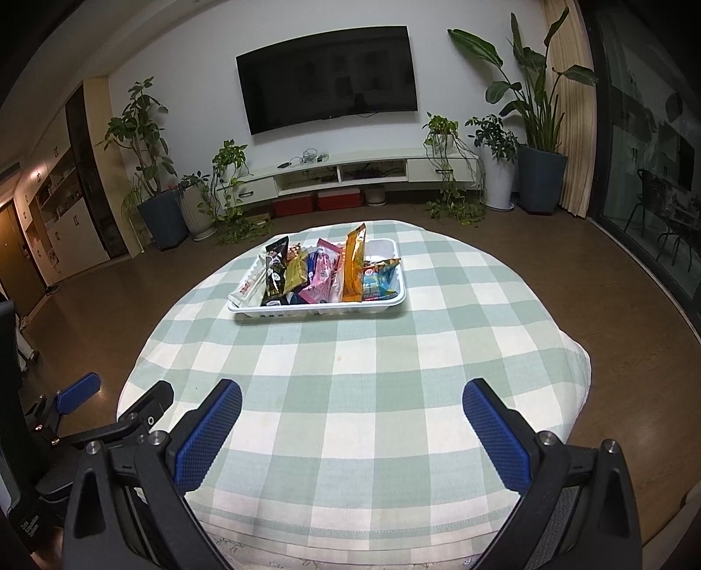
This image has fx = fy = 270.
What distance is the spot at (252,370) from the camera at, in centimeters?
Roughly 34.3 cm

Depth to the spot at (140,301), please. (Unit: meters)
Roughly 1.511 m

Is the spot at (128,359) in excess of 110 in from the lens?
No

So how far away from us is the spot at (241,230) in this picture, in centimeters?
Roughly 192.9 cm

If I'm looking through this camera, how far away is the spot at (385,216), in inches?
Roughly 73.5 in

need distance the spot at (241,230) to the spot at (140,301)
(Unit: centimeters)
Roughly 96.2 cm

